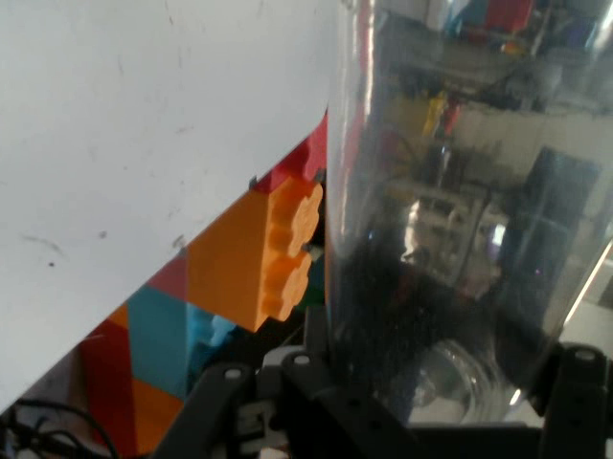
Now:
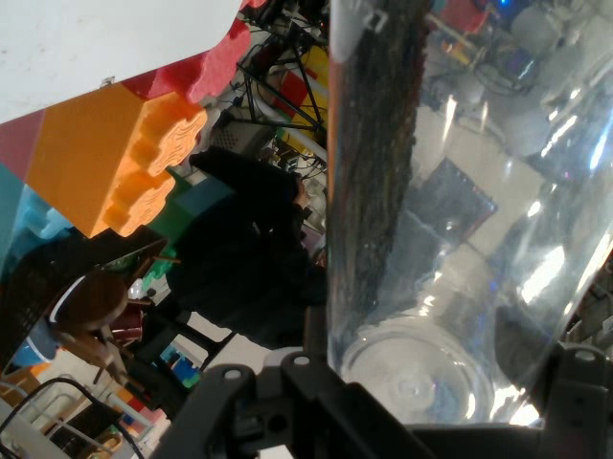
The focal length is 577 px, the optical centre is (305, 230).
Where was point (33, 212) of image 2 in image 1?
[199, 325]
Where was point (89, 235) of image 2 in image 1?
[254, 329]
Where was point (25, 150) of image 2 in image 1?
[180, 273]
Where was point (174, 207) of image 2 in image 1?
hidden
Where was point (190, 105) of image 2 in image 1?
[307, 183]
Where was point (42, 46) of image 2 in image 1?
[206, 170]
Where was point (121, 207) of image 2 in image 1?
[273, 294]
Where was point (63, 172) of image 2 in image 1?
[217, 281]
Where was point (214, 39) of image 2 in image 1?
[317, 118]
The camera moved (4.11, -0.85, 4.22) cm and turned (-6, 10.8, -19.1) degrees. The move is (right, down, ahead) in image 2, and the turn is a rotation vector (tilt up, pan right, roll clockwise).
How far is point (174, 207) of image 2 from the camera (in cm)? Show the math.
Match in image 1: hidden, so can't triangulate
Estimated depth ≈ 222.6 cm
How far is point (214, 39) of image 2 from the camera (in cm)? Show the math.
Match in image 1: (317, 118)
Lens distortion: small
Without the rotation = (317, 118) rotated by (6, -10.8, 19.1) degrees = (256, 46)
Disparity in x = 256 - 214 = 42 px
Pixels from centre = 256 - 305 = -49 px
Depth = (focal length * move right - pixels from centre * move ahead) / disparity = (577 * 4.11 - (-49) * 4.22) / 42 = (2371.47 - (-206.78)) / 42 = 2578.25 / 42 = 61.4 cm
